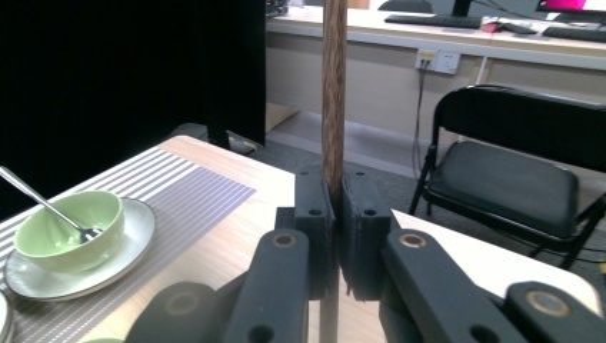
Q1. Judging by depth only, is the spot at (237, 235) nearer to the viewer than the spot at (212, 135)?
A1. Yep.

Q2. From the camera, how far is the spot at (165, 247)? Use a full sentence.
A2. The distance between the lens and the spot at (165, 247) is 0.5 m.

Q3. Please compare the spot at (358, 59) and the spot at (57, 86) and say which is nearer to the camera. Use a full sentence.
A3. Of the spot at (358, 59) and the spot at (57, 86), the one in front from the camera's view is the spot at (57, 86).

Q4. Quick one: the spot at (213, 265) or the spot at (289, 109), which is farther out from the camera? Use a full sentence.
A4. Of the spot at (289, 109) and the spot at (213, 265), the one farther from the camera is the spot at (289, 109).

Q5. Please give distance of the spot at (289, 109) from the spot at (57, 86). Use a full sentence.
A5. The estimated distance from the spot at (57, 86) to the spot at (289, 109) is 1.4 m.

